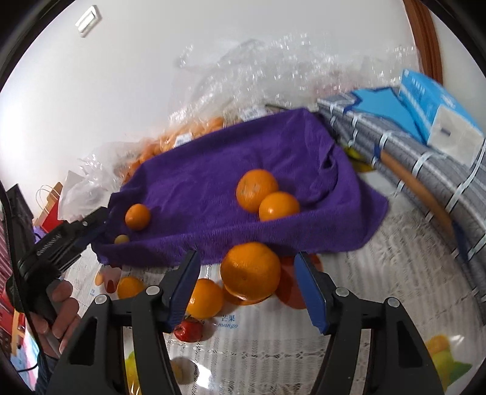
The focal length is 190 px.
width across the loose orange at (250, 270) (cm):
4.2
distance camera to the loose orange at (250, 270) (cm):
11.4
